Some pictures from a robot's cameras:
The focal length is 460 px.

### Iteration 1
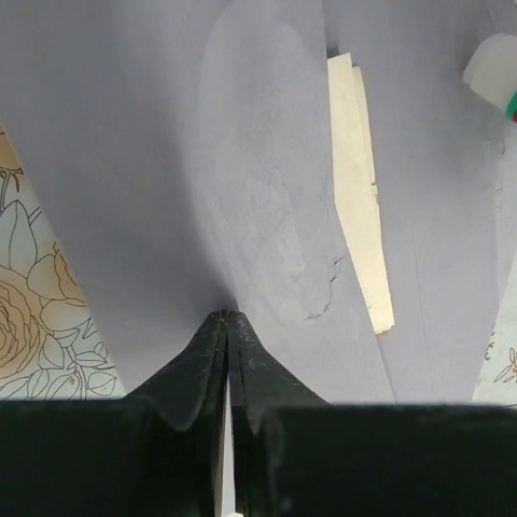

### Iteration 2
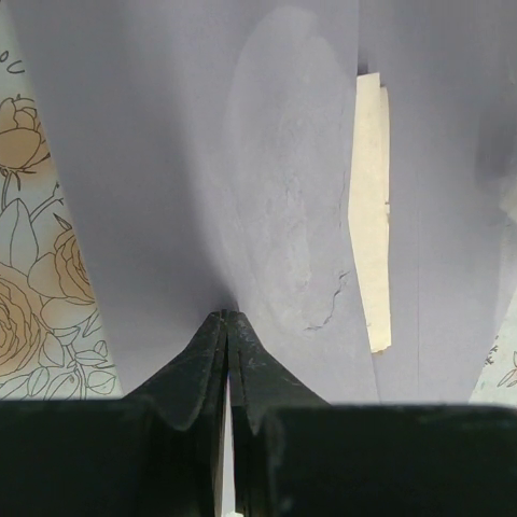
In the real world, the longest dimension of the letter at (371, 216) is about 10 centimetres.
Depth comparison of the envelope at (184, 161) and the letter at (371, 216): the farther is the letter.
